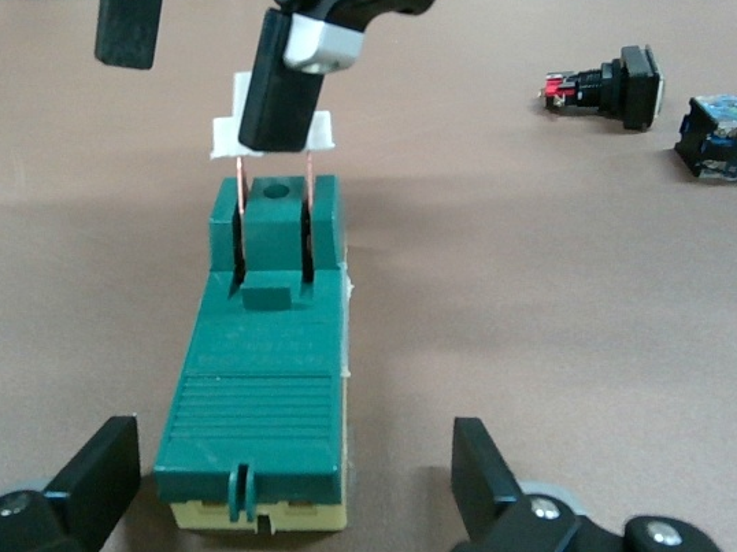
1. Sideways and up-down adjustment to point the claw at the cream-white lever @ (319, 133)? A rough figure will do.
The in-plane displacement between the gripper axis and the cream-white lever @ (319, 133) amounts to 1 centimeter right and 10 centimeters up.
2. How much more must the gripper move forward for its fingers to be level with the cream-white lever @ (319, 133)? A rough figure will do.
The cream-white lever @ (319, 133) lies ahead of the gripper tips, along the gripper axis, by 2 centimeters.
3. Can you tell me the distance from the gripper's fingers to the dark-green block @ (262, 380)? A rough figure will do.
The straight-line distance between the gripper tips and the dark-green block @ (262, 380) is 4 centimeters.
